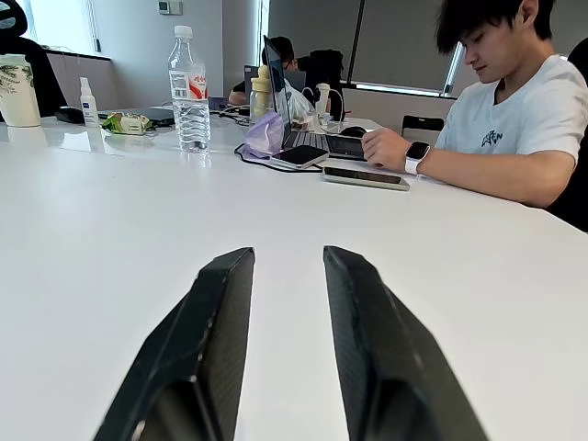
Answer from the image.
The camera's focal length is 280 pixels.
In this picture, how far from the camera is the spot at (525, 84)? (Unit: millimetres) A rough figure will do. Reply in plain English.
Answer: Around 607 millimetres.
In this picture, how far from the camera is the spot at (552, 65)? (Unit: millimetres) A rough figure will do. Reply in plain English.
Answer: Around 577 millimetres.
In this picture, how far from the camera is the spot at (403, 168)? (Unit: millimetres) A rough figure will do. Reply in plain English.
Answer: Around 625 millimetres.
